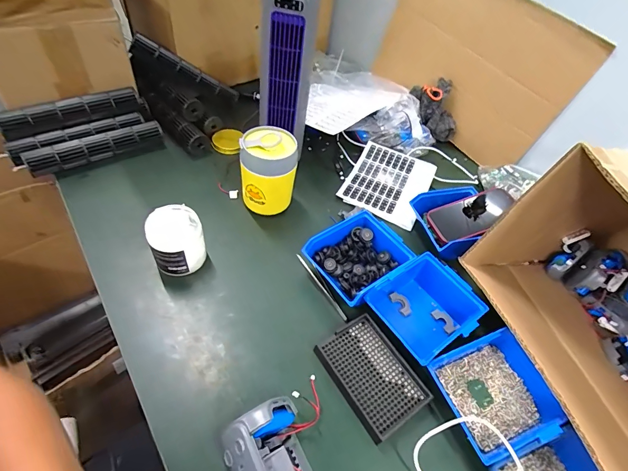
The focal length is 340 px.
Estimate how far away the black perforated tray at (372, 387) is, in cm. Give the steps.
Opposite edges: (340, 328), (406, 422)
True size ~ 14.8 cm
Apparent size = sqrt((406 - 340)**2 + (422 - 328)**2) = 115 px
Distance = focal length * true size / apparent size = 340 * 14.8 / 115 = 43.8 cm
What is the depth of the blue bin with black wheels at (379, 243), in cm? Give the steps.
Opposite edges: (307, 241), (362, 302)
True size ~ 12.8 cm
Apparent size = sqrt((362 - 307)**2 + (302 - 241)**2) = 82 px
Distance = focal length * true size / apparent size = 340 * 12.8 / 82 = 53.1 cm
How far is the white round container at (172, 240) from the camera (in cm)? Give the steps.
Opposite edges: (176, 204), (176, 276)
True size ~ 10.7 cm
Apparent size = 276 - 204 = 72 px
Distance = focal length * true size / apparent size = 340 * 10.7 / 72 = 50.5 cm
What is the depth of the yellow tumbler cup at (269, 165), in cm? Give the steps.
Opposite edges: (268, 125), (268, 215)
True size ~ 15.3 cm
Apparent size = 215 - 125 = 90 px
Distance = focal length * true size / apparent size = 340 * 15.3 / 90 = 57.8 cm
